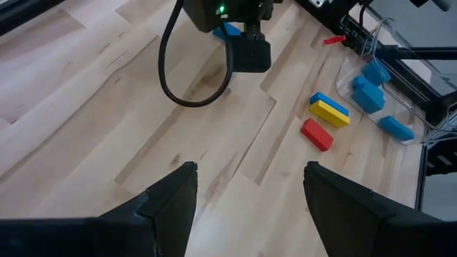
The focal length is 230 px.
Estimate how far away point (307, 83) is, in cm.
47.5
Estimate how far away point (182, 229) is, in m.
0.081
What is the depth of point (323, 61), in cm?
51.5
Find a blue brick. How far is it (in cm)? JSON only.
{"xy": [373, 72], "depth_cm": 52.6}
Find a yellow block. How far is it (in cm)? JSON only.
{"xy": [323, 110], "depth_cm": 43.9}
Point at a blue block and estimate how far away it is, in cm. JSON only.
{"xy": [395, 128], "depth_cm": 49.9}
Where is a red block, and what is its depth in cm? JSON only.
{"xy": [313, 131], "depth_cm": 42.0}
